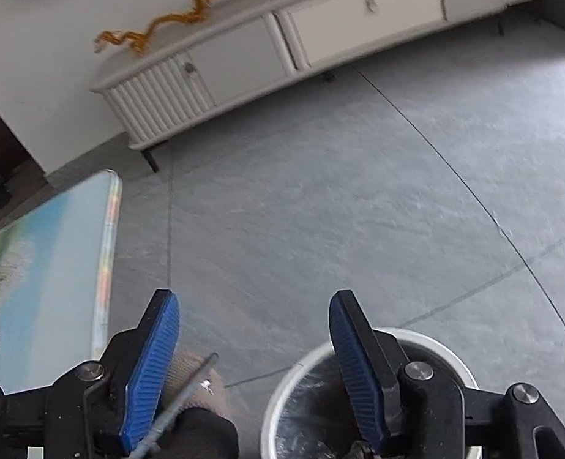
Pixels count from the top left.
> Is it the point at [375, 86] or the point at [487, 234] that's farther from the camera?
I think the point at [375, 86].
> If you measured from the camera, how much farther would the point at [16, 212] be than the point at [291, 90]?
Roughly 27.7 centimetres.
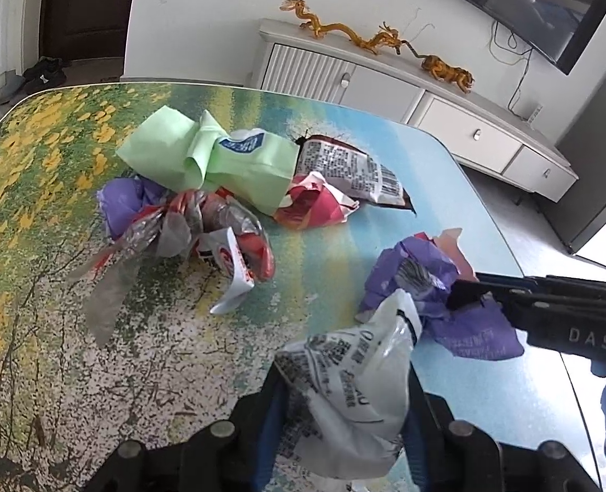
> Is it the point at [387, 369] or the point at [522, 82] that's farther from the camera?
I think the point at [522, 82].
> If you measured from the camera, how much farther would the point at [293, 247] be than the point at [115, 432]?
Roughly 10.0 centimetres.
